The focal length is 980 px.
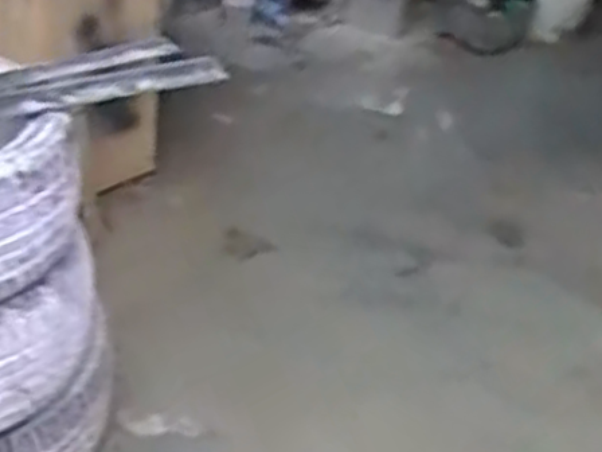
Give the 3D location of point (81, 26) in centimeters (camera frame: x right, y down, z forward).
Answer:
(-54.2, -49.3, 237.5)

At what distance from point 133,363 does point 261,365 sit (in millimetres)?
315

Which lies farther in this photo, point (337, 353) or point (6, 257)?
point (337, 353)

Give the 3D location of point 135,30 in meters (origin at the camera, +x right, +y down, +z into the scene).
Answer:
(-0.427, -0.504, 2.491)

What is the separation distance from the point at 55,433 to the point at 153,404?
0.465m

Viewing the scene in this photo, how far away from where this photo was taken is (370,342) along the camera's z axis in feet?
7.933

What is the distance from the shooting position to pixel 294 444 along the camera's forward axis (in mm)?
2128

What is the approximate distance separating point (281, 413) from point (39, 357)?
0.756 metres

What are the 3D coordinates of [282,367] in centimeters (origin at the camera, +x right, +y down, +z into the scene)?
(-4.5, 34.3, 236.7)

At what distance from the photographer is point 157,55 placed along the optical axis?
1816mm

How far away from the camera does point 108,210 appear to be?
2848mm

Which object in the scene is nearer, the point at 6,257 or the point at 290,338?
the point at 6,257

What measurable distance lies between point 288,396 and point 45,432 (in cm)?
71.9

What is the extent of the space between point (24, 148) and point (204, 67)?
47.2cm

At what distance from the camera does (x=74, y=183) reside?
1.574 m

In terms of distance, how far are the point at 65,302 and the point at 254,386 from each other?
0.743 m

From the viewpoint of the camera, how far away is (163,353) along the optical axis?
233.8cm

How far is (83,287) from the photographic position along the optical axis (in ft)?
5.690

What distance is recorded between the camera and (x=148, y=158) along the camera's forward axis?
292.7 cm

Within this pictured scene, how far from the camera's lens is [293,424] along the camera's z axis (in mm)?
2180
